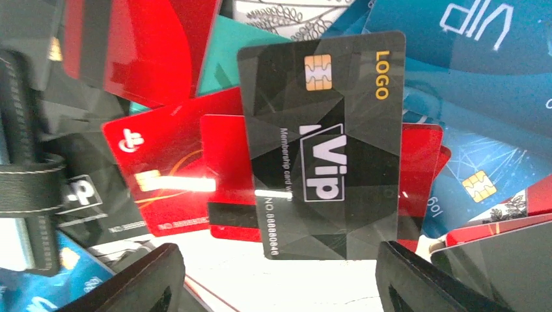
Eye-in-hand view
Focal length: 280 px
In the image, the sideways direction away from the black VIP card at (323, 84) for the gripper is left.
The black VIP card at (323, 84) sits, compared with the red VIP card at (154, 138), to the right in the photo.
If the robot picked up the large blue VIP card at (31, 292), it would carry it to the red VIP card at (154, 138) by moving it to the right in the frame.
Shifting the red VIP card at (154, 138) onto where the card holder at (31, 175) is means going, along the camera's axes, 4.4 centimeters left, 1.4 centimeters down and 0.6 centimeters back.
With the large blue VIP card at (31, 292) as reference, camera depth of the black VIP card at (323, 84): closer.
Along the image's vertical axis, the card holder at (31, 175) is displaced from the black VIP card at (323, 84) in this direction: down.
the on-screen vertical direction for getting the red VIP card at (154, 138) to the large blue VIP card at (31, 292) is down
